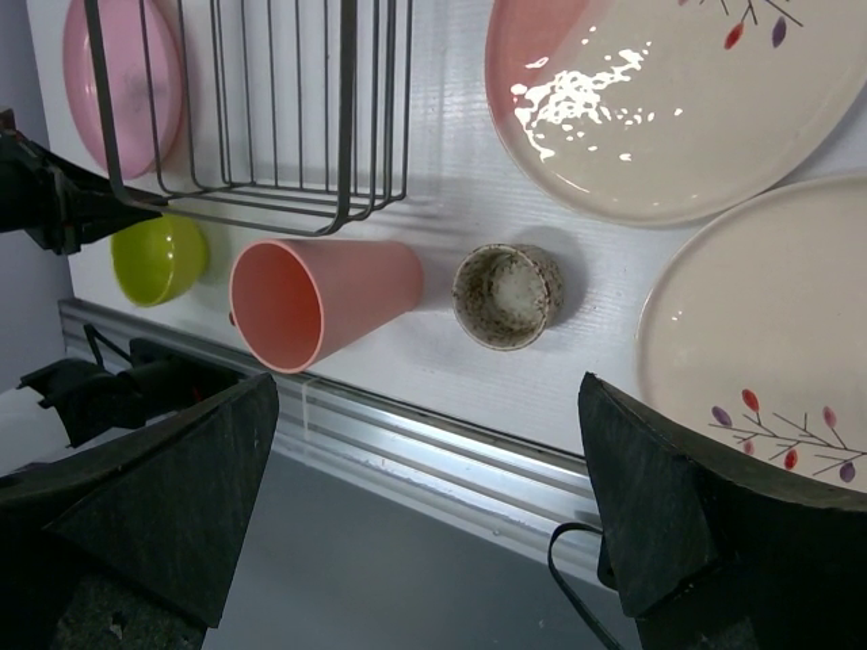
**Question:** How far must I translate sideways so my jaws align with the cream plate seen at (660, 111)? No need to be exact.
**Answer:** Right 5 inches.

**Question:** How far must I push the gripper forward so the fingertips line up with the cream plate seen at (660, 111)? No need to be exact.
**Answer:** Around 8 inches.

